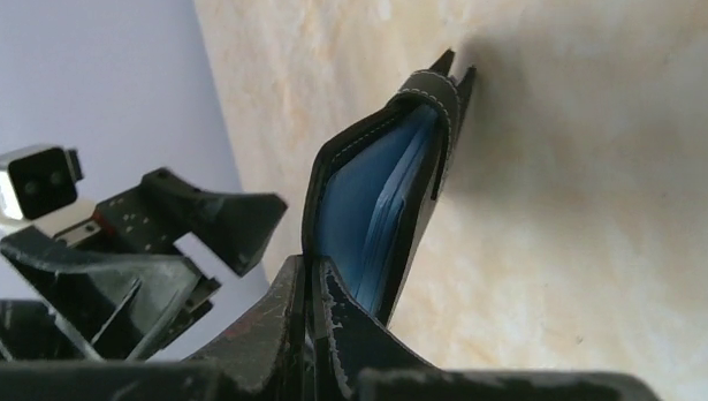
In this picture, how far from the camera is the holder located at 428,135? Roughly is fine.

0.15 m

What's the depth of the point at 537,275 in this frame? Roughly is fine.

0.20 m

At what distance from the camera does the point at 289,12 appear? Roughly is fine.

0.37 m

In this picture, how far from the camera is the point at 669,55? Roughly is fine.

0.13 m

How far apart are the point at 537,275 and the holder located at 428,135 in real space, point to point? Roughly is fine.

0.08 m

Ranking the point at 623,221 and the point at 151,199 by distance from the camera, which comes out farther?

The point at 151,199

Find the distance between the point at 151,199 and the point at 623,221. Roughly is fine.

0.29 m

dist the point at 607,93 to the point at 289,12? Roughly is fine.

0.28 m

